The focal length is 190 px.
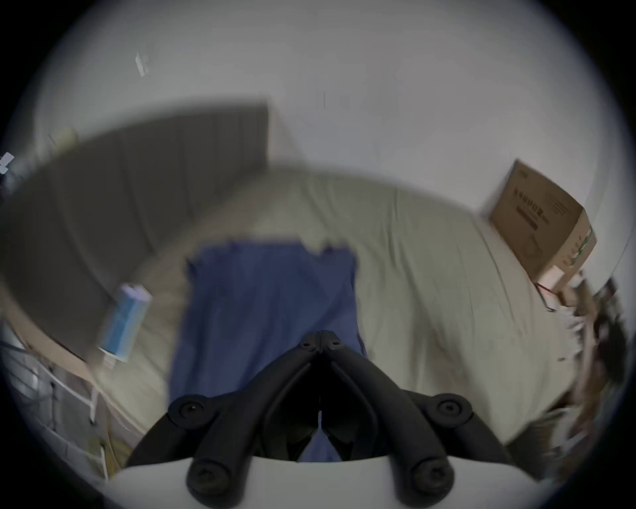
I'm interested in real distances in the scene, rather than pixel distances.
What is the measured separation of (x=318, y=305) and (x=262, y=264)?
13.9 cm

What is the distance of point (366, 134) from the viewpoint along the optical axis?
822 mm

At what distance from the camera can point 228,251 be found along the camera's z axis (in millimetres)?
370

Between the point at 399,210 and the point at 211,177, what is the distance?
0.67 m

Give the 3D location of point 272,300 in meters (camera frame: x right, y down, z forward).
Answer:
(-0.078, 0.077, 0.311)

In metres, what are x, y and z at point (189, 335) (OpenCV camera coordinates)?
(-0.202, 0.126, 0.234)

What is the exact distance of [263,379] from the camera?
6.2 centimetres

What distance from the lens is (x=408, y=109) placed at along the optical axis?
2.251ft

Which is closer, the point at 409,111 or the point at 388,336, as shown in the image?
the point at 388,336

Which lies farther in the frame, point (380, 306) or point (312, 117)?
point (312, 117)

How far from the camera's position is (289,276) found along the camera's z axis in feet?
1.12

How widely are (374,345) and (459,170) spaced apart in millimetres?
1126

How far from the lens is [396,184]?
891mm

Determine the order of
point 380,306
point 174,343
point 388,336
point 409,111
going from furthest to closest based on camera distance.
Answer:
point 409,111
point 380,306
point 388,336
point 174,343

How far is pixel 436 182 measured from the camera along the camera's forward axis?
919 mm

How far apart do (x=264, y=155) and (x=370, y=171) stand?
58.2cm

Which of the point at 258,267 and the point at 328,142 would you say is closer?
the point at 258,267

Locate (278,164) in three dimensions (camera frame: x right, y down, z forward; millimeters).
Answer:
(-197, -451, 853)

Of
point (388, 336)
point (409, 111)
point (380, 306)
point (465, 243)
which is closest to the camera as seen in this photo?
point (388, 336)

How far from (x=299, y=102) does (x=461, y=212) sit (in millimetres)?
1039

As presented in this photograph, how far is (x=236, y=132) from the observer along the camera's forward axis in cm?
57.6

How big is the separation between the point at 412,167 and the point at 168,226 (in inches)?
44.37

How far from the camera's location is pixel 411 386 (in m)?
0.24
